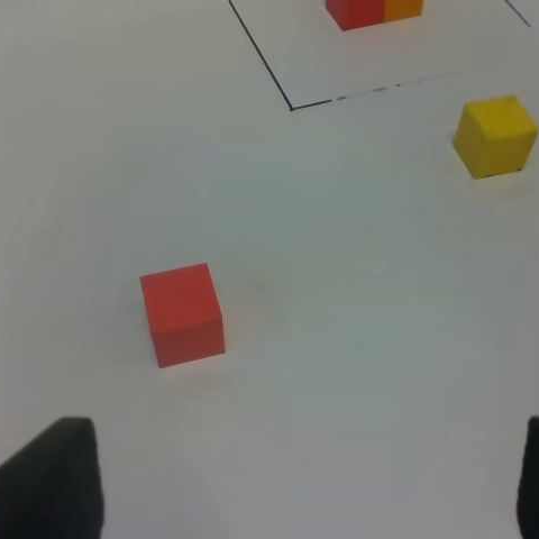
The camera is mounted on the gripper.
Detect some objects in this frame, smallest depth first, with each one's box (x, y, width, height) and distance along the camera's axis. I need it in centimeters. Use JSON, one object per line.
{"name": "red cube", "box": [140, 264, 85, 104], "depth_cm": 37.9}
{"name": "yellow cube", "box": [454, 95, 84, 84], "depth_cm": 47.3}

